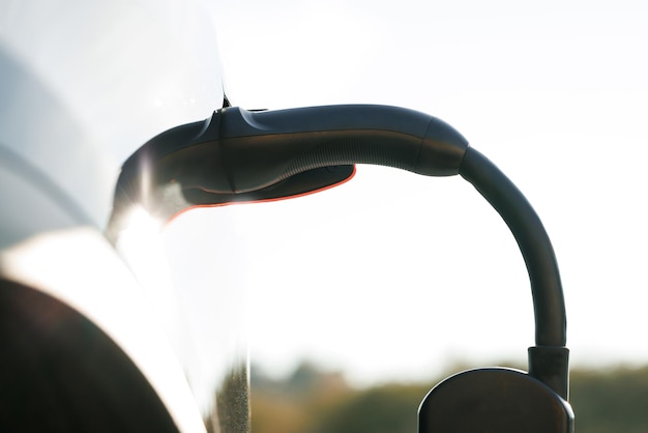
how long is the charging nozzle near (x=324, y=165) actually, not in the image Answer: I'd put the charging nozzle near (x=324, y=165) at 31.0 centimetres.
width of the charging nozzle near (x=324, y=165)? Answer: It's about 6.4 centimetres across.
